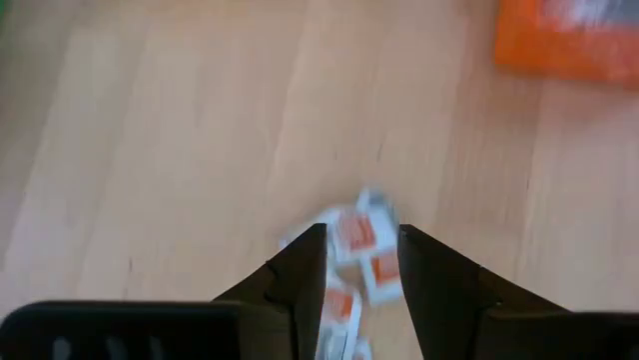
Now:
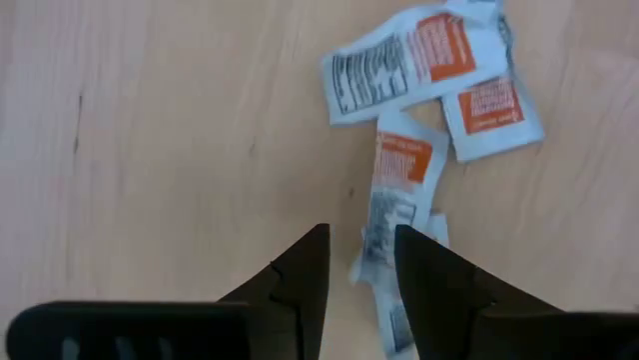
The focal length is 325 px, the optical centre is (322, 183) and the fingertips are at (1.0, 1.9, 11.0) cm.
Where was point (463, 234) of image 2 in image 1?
[381, 351]
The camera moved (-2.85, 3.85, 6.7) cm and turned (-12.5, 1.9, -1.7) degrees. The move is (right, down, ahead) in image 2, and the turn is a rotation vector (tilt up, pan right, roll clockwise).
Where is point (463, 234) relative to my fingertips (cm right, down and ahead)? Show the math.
In image 1: (381, 351)
Lens distortion: small
Corrected for the turn = (381, 351) rotated by (12.5, -1.9, 1.7) degrees = (362, 270)
Parallax in x = 362 - 463 = -101 px
Pixels from centre = 362 - 322 = 40 px
Depth = (focal length * move right - pixels from centre * move ahead) / parallax = (325 * (-2.85) - 40 * 6.7) / (-101) = (-926.25 - 268) / (-101) = -1194.25 / (-101) = 11.8 cm
Right of the camera = (x - centre x) * depth / focal length = (463 - 322) * 11.8 / 325 = 5.1 cm
Down from the camera = (y - centre y) * depth / focal length = (234 - 183) * 11.8 / 325 = 1.9 cm
From the fingertips = (right, down, depth) - fingertips = (5.1, 1.9, 11.8) - (1.0, 1.9, 11.0) = (4.1, 0.0, 0.8) cm
If I closed now, would that point be between the fingertips? maybe
